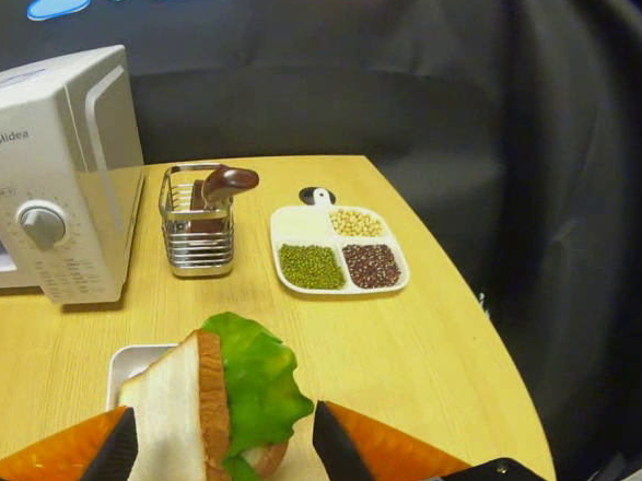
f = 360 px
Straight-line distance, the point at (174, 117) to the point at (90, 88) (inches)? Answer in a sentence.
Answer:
The direct distance between the point at (174, 117) and the point at (90, 88) works out to 11.0 inches.
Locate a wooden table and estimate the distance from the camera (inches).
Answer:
(12, 367), 8.4 inches
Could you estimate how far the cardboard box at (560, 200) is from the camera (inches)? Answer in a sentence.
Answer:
I don't see any cardboard box in this image.
